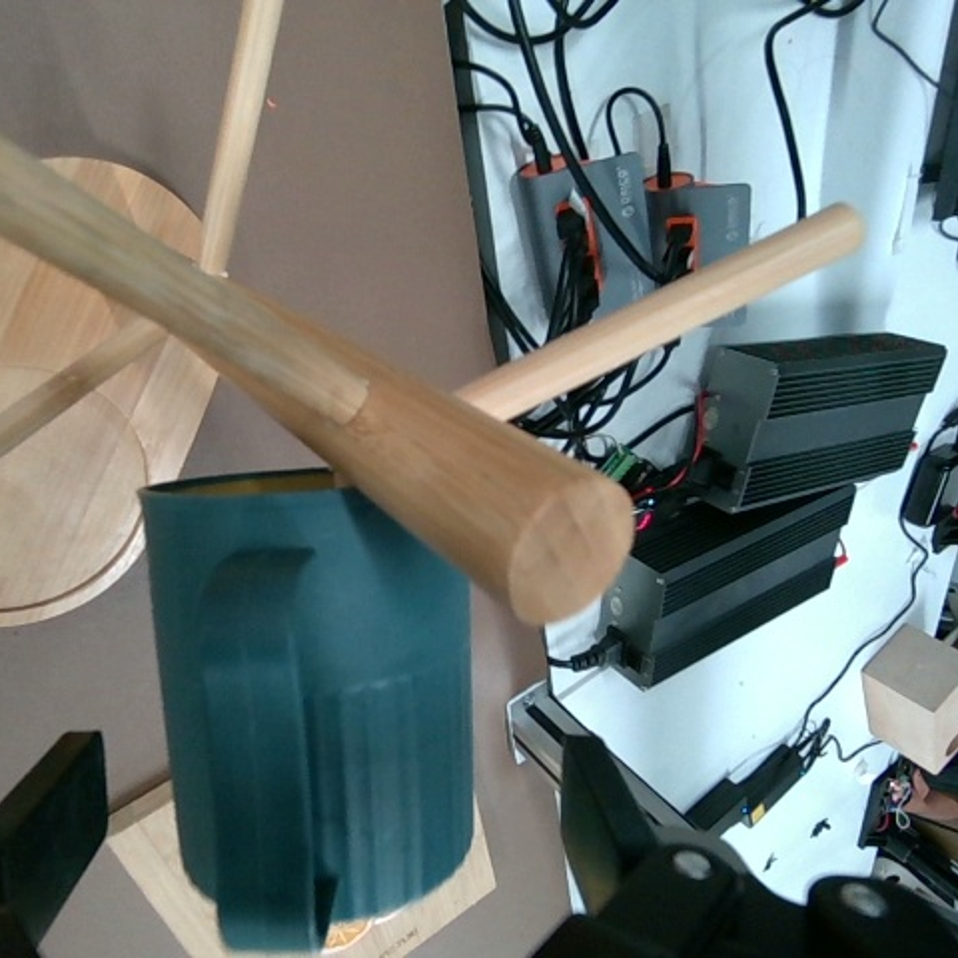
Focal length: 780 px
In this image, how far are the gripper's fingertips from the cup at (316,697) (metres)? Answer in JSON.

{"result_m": 0.024}

